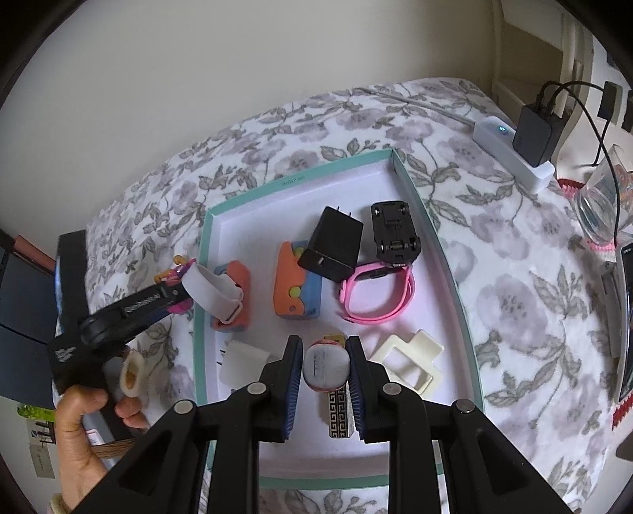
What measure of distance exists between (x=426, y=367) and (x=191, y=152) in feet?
1.84

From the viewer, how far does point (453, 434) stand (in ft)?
0.19

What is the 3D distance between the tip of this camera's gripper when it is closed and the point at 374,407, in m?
0.06

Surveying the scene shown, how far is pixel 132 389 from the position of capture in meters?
0.13

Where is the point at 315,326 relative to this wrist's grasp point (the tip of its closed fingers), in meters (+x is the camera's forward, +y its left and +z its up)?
(0.078, 0.006, -0.004)

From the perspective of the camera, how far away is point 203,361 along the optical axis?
0.21 m

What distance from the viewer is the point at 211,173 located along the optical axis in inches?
13.77

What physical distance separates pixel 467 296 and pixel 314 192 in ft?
0.63

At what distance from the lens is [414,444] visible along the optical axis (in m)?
0.05

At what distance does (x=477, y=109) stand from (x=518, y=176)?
6.42 inches

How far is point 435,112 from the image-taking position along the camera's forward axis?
0.27 metres

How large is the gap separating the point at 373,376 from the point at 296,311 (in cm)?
11.4

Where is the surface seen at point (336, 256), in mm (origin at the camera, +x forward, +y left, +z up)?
(182, -12, 16)

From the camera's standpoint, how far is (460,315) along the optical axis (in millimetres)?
155

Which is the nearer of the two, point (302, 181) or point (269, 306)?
point (269, 306)

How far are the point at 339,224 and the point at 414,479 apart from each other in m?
0.18

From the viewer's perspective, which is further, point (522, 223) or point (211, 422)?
point (522, 223)

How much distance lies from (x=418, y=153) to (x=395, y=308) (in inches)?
7.80

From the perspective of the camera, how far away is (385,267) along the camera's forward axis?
0.19 meters

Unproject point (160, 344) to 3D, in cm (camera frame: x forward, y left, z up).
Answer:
(25.6, 20.6, -8.5)

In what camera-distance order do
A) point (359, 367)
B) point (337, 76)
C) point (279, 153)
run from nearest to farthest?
point (359, 367) → point (279, 153) → point (337, 76)

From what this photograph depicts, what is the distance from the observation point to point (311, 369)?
103 millimetres

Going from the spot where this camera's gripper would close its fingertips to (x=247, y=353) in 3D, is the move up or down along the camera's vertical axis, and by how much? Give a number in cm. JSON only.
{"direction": "down", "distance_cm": 2.4}

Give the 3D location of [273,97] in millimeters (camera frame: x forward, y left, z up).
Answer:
(373, 92, 354)

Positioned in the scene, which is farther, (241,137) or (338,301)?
(241,137)

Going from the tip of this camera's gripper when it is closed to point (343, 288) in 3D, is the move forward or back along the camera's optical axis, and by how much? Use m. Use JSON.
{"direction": "forward", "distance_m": 0.064}

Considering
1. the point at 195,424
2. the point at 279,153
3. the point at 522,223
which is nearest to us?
the point at 195,424
